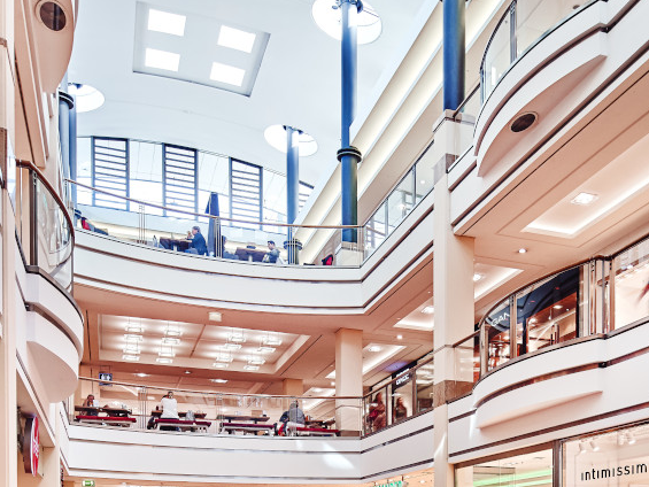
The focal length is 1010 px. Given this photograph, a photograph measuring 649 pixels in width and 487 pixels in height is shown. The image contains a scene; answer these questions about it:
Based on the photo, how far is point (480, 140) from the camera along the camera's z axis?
603 inches

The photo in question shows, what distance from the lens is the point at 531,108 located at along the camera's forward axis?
13.2 m

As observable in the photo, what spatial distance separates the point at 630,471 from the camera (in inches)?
485

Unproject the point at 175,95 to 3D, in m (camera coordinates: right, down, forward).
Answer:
(-4.69, -4.72, 33.09)

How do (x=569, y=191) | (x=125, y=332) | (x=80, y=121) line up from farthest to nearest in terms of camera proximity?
(x=80, y=121) > (x=125, y=332) > (x=569, y=191)

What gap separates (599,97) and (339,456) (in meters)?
13.6

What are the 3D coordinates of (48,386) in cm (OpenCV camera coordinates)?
(-378, 199, 1460)

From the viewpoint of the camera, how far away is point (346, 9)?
84.1ft

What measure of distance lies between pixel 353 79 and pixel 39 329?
16.1 m

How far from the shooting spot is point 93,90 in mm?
32651

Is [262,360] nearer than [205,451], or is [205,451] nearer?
[205,451]

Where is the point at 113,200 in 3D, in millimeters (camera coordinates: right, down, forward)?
(-5015, -1035, 25113)

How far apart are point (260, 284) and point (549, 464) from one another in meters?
10.6

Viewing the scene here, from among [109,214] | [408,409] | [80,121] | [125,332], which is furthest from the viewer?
[80,121]

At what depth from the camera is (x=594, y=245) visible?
58.7 ft

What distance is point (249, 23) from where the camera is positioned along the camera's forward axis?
28022 millimetres

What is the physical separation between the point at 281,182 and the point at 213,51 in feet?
27.4

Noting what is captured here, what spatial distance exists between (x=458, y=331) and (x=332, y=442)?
701 centimetres

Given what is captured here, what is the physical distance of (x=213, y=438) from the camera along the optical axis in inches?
917

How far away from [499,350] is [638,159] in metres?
3.61

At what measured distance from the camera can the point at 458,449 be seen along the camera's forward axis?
55.1 feet

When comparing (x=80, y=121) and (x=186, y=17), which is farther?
(x=80, y=121)

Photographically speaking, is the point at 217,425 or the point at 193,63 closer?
the point at 217,425
